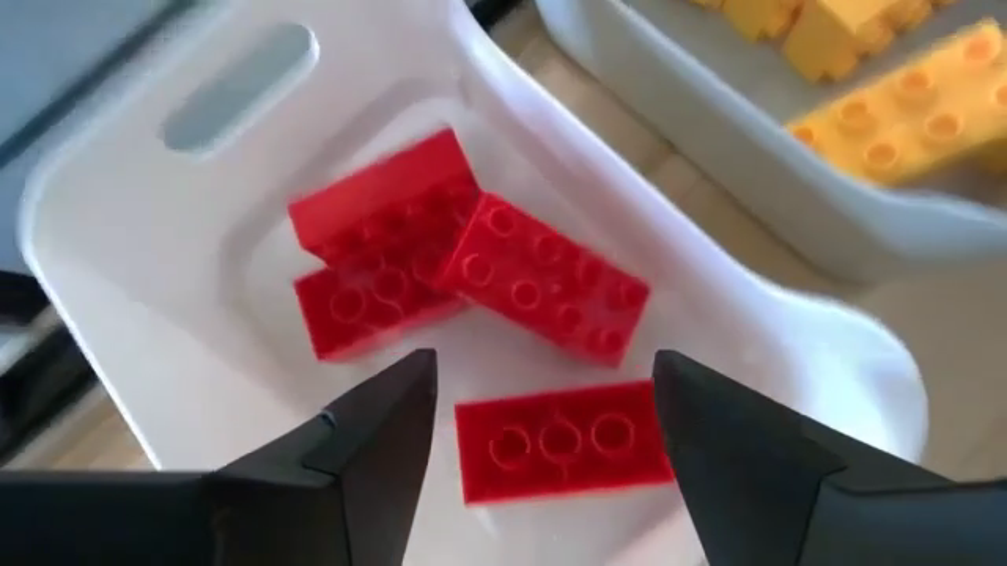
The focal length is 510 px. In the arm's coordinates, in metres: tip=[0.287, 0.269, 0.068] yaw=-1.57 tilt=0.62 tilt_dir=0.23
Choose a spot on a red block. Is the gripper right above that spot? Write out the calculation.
Red block: at (571, 441)
Spot straight below the gripper: (567, 389)
Offset right in the image ≈ 0.001 m
Offset up in the image ≈ -0.015 m
Image right, in the arm's axes = (cos(yaw), sin(yaw)) = (cos(-1.57), sin(-1.57)) = (0.001, -1.000)
Image up, in the arm's axes = (-sin(yaw), cos(yaw)) = (1.000, 0.001)
Move = offset right × image right + offset up × image up = 0.001 × (0.001, -1.000) + (-0.015) × (1.000, 0.001) = (-0.015, -0.001) m
Target = tip + move = (0.287, 0.269) + (-0.015, -0.001) = (0.272, 0.268) m
Length of the move = √((-0.015)² + (-0.001)²) = 0.015 m
Lined up (within 0.02 m)? 0.015 < 0.02, so yes
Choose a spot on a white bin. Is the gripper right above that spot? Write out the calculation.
White bin: at (165, 258)
Spot straight below the gripper: (567, 389)
Offset right in the image ≈ -0.140 m
Offset up in the image ≈ 0.047 m
Image right, in the arm's axes = (cos(yaw), sin(yaw)) = (cos(-1.57), sin(-1.57)) = (0.001, -1.000)
Image up, in the arm's axes = (-sin(yaw), cos(yaw)) = (1.000, 0.001)
Move = offset right × image right + offset up × image up = -0.140 × (0.001, -1.000) + 0.047 × (1.000, 0.001) = (0.047, 0.140) m
Target = tip + move = (0.287, 0.269) + (0.047, 0.140) = (0.334, 0.409) m
Length of the move = √(0.047² + 0.140²) = 0.148 m
Lined up (within 0.02 m)? 0.148 ≥ 0.02, so no
